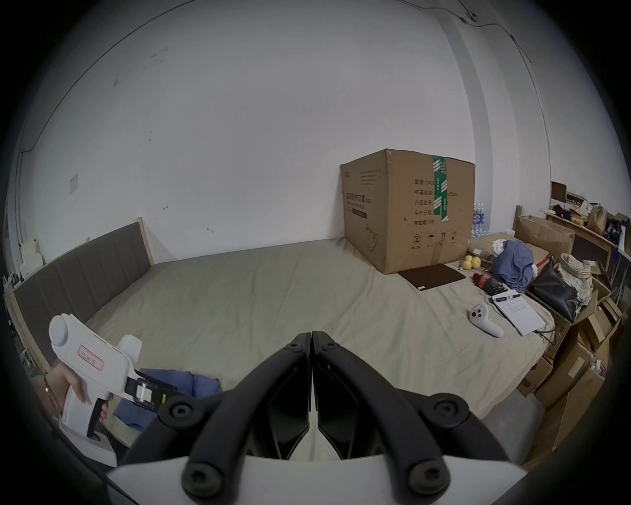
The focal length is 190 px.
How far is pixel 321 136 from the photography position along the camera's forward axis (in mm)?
1052

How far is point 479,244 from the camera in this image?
76.1 cm

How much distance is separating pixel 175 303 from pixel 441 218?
1179 mm

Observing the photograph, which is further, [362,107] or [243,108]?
[362,107]

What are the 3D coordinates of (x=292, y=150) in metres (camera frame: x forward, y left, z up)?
(1.061, 0.144, 0.644)

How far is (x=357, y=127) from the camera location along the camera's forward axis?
1055mm

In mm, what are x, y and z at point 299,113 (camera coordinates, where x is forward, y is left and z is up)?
(976, 100, 885)

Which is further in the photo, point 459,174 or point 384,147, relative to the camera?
point 384,147

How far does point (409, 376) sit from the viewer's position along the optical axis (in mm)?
307

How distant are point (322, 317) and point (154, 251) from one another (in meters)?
1.40

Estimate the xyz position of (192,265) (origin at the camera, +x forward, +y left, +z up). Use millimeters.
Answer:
(1004, 765, -75)

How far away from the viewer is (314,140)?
1056 mm

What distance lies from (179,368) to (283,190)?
1.07 metres

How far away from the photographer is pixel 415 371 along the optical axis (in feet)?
1.04

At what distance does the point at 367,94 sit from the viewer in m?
0.97

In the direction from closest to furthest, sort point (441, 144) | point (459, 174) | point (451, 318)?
point (451, 318) → point (459, 174) → point (441, 144)

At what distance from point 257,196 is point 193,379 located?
1055 millimetres

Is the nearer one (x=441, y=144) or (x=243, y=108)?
(x=243, y=108)

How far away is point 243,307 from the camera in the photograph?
0.59 m

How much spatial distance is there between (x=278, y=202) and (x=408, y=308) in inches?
38.15

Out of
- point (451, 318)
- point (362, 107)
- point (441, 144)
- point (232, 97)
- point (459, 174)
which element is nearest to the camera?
point (451, 318)

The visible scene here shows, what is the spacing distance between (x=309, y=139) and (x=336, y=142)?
0.18 meters

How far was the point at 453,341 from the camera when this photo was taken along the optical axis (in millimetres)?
359
